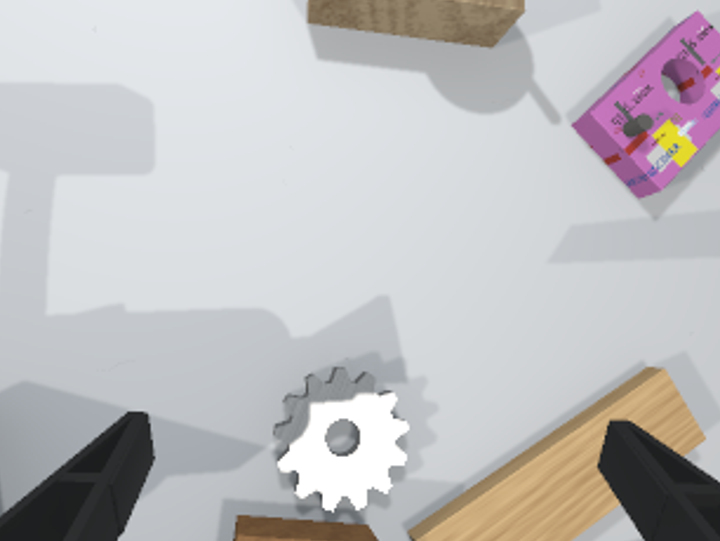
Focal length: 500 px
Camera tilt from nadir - 15 deg
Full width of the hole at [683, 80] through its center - 0.023 m
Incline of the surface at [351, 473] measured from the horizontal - 0 deg
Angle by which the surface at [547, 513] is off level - 0 deg
